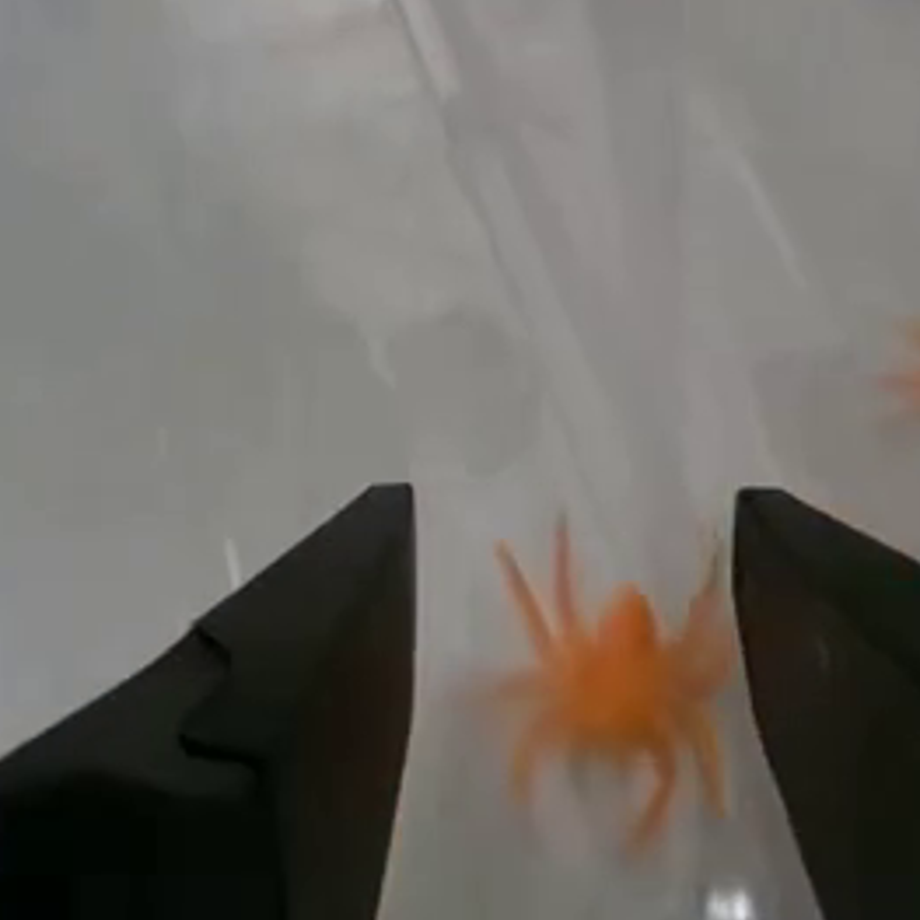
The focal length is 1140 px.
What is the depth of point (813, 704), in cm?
8.6
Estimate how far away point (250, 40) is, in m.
0.187
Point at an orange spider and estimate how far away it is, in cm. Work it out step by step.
Position in the image: (617, 690)
Edges: (498, 683), (718, 683)
Apparent size = 718 - 498 = 220 px
True size: about 2.3 cm
Depth = focal length * true size / apparent size = 1140 * 2.3 / 220 = 11.9 cm
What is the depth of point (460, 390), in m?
0.142
